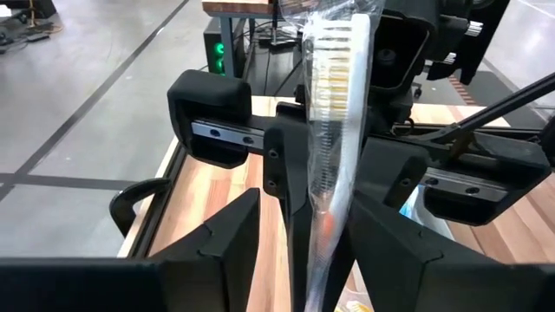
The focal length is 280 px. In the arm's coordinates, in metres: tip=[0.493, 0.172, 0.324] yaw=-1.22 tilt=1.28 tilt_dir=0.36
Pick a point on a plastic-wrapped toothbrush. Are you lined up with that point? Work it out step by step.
Plastic-wrapped toothbrush: at (342, 35)
Where the gripper would land if lowered straight down: (305, 221)
Offset right in the image ≈ 0.010 m
Offset up in the image ≈ 0.012 m
Image right, in the arm's axes = (cos(yaw), sin(yaw)) = (cos(-1.22), sin(-1.22)) = (0.344, -0.939)
Image up, in the arm's axes = (-sin(yaw), cos(yaw)) = (0.939, 0.344)
Move = offset right * image right + offset up * image up = 0.010 * (0.344, -0.939) + 0.012 * (0.939, 0.344) = (0.015, -0.005) m
Target = tip + move = (0.493, 0.172) + (0.015, -0.005) = (0.508, 0.167) m
Distance to move = sqrt(0.015^2 + (-0.005)^2) = 0.016 m
Lined up (within 0.02 m)? 0.016 < 0.02, so yes
